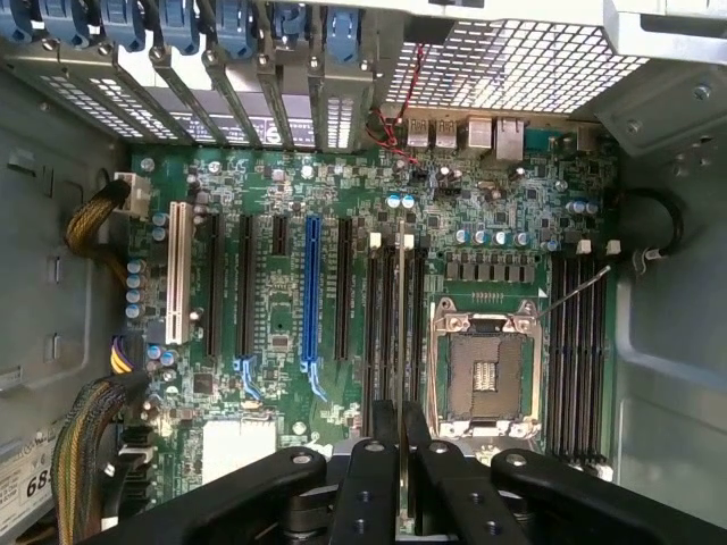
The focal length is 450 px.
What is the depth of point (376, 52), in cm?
18.3
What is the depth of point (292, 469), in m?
0.095
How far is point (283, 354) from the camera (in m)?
0.288
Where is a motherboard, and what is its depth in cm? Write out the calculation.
Location: (309, 286)
Edges: (128, 325), (609, 303)
Apparent size = √((609 - 128)² + (325 - 303)²) = 482 px
Actual size ≈ 31.5 cm
Distance from the camera = focal length × actual size / apparent size = 450 × 31.5 / 482 = 29.4 cm
